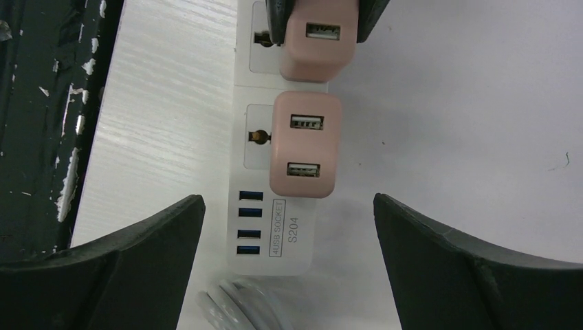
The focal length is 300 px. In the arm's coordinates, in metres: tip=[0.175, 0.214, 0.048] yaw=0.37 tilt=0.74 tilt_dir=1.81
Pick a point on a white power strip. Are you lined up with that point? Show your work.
White power strip: at (272, 219)
Where the gripper would land if it went straight down: (286, 198)
Error right in the image ~ -0.007 m
Error up in the image ~ -0.011 m
Image right, in the arm's axes = (cos(yaw), sin(yaw)) = (cos(0.37), sin(0.37)) = (0.932, 0.362)
Image up, in the arm's axes = (-sin(yaw), cos(yaw)) = (-0.362, 0.932)
Move = error right * image right + error up * image up = -0.007 * (0.932, 0.362) + (-0.011) * (-0.362, 0.932) = (-0.003, -0.013) m
Target = tip + move = (0.175, 0.214) + (-0.003, -0.013) = (0.172, 0.201) m
Distance to move = sqrt((-0.003)**2 + (-0.013)**2) = 0.013 m
Lined up (within 0.02 m)? 0.013 < 0.02, so yes
